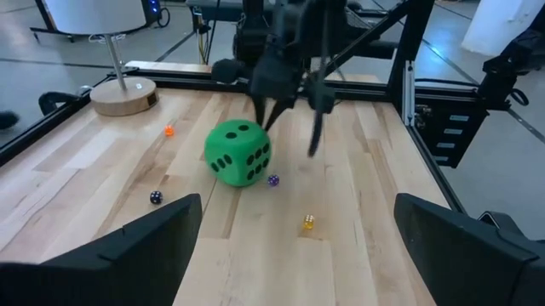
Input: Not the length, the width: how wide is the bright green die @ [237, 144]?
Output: 98 millimeters wide.
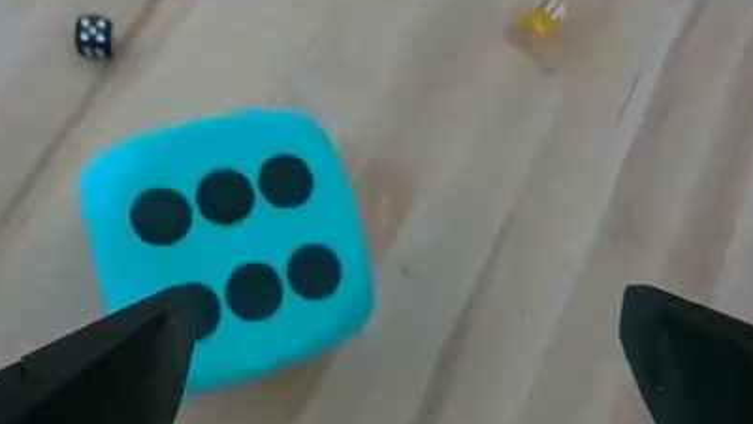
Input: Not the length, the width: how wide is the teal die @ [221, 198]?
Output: 77 millimeters wide.
